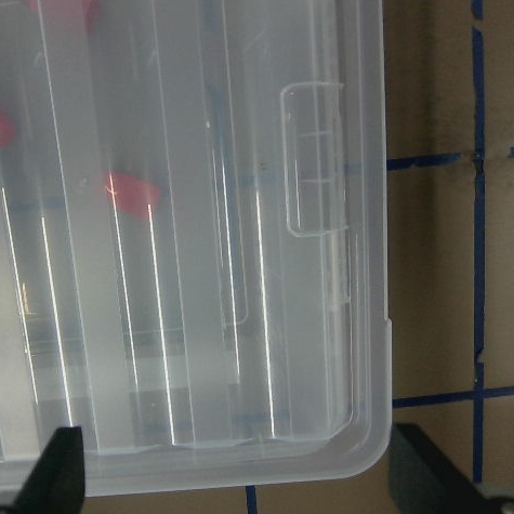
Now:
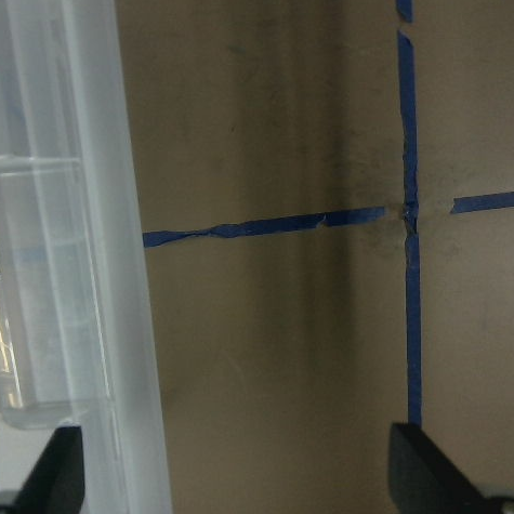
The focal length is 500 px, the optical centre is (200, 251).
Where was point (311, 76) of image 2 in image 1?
[410, 57]
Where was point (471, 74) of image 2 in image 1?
out of view
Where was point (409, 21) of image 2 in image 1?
[480, 18]
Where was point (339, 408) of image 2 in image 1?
[422, 305]
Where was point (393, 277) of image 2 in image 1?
[465, 205]
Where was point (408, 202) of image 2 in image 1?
[477, 149]
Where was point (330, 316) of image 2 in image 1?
[418, 234]
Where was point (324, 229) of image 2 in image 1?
[416, 169]
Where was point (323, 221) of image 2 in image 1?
[415, 163]
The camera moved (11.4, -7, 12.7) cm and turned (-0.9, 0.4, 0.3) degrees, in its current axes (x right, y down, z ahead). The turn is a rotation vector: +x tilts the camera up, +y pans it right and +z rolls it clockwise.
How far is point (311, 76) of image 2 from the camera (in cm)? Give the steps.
Match in image 1: (410, 57)
Lens distortion: small
Corrected for the turn = (410, 57) rotated by (0.9, -0.4, -0.3) degrees = (406, 47)
Parallax in x = 406 - 311 = 95 px
Pixels from centre = 406 - 200 = 206 px
Depth = (focal length * move right - pixels from centre * move ahead) / parallax = (500 * 11.4 - 206 * 12.7) / 95 = (5700 - 2616.2) / 95 = 3083.8 / 95 = 32.5 cm
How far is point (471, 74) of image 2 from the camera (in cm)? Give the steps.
Match in image 1: out of view, so can't triangulate
Estimated depth: about 31.9 cm
